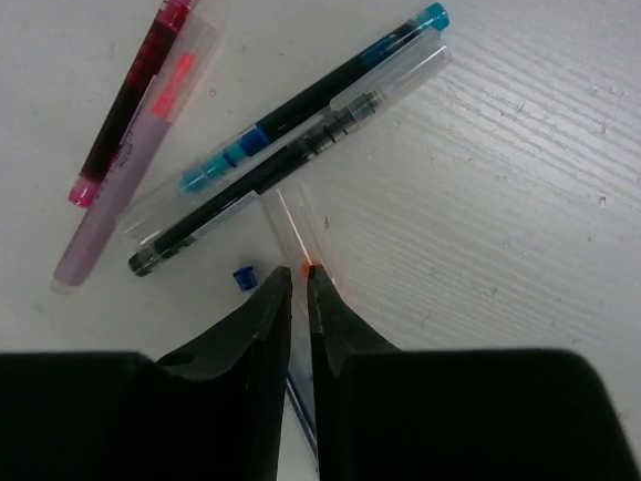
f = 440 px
Which side should I shove the pink cap at (83, 193) from, right or left, so it slides out of the frame across the more distant side edge?
Left.
If someone blew on the pink cap at (83, 193) from the side facing away from the middle of the photo, which way would it drift in the image, left or right?
Right.
